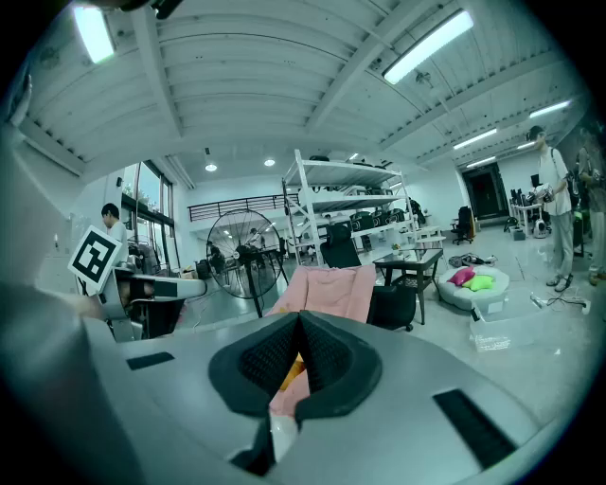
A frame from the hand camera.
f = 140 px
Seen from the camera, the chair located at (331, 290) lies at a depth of 0.83 m.
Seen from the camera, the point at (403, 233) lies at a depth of 2.10 m.
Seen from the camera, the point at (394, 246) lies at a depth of 1.59 m.
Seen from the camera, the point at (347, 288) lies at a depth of 0.77 m.
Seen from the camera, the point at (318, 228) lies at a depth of 1.59 m.
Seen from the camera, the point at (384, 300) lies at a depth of 1.00 m.
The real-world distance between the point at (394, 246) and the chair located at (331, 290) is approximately 1.26 m.
